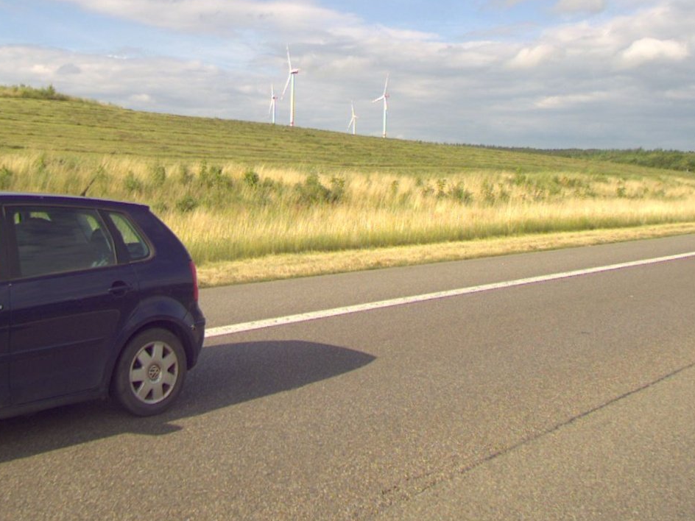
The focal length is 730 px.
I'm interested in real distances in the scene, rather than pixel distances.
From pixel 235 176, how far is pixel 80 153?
35.6 ft

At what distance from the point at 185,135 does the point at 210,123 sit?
18357 millimetres

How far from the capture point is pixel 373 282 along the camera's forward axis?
11.8m

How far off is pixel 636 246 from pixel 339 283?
1191cm

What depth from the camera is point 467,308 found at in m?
9.37

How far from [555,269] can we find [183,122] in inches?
2428

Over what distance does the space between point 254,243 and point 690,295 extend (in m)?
8.56

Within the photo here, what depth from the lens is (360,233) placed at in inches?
756

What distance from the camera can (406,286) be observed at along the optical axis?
37.2ft

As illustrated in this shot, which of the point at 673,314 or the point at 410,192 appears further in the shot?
the point at 410,192

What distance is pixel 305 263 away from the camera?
14763 mm

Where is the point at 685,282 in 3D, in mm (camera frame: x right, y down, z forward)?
(5129, 284, 12527)

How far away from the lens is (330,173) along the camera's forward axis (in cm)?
4571

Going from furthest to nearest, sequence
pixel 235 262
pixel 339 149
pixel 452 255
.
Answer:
pixel 339 149
pixel 452 255
pixel 235 262

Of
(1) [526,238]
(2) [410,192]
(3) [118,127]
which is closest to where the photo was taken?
(1) [526,238]

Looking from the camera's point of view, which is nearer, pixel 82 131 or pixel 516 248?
pixel 516 248

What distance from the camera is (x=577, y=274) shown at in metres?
13.5

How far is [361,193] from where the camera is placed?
3517 centimetres

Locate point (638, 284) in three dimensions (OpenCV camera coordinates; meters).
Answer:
(4.42, 0.31, 12.40)

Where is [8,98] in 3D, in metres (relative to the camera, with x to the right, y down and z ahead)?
(-34.15, -15.56, 68.53)

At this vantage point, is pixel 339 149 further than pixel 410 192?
Yes

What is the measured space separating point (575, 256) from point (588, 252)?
3.84 ft

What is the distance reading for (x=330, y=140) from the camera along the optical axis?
253ft
